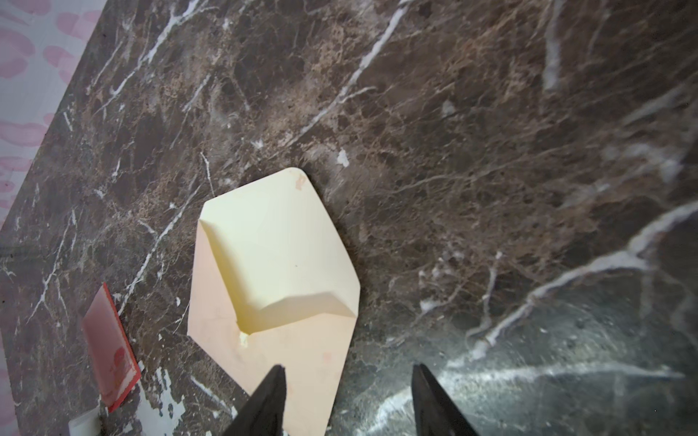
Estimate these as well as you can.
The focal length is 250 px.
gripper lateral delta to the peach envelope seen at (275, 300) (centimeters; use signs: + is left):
+5.0
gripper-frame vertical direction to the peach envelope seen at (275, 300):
down
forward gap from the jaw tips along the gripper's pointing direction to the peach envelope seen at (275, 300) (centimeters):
7.1
